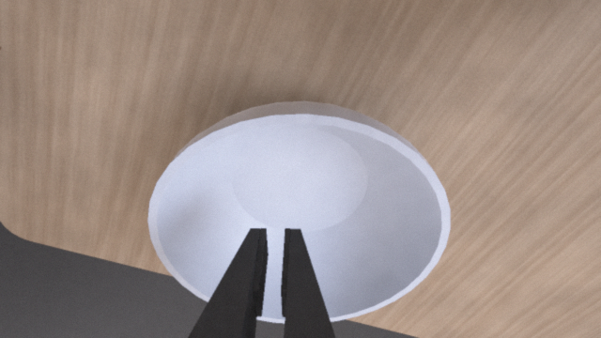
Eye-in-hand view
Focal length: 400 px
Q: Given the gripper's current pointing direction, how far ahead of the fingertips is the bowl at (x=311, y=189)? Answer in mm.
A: 40
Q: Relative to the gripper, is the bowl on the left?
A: no
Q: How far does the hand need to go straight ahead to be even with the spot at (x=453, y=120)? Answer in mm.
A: 45
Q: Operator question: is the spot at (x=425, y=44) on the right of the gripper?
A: yes
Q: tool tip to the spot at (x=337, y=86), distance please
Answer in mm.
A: 60
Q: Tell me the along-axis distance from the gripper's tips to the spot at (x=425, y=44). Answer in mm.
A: 44
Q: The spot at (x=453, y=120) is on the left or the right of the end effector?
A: right
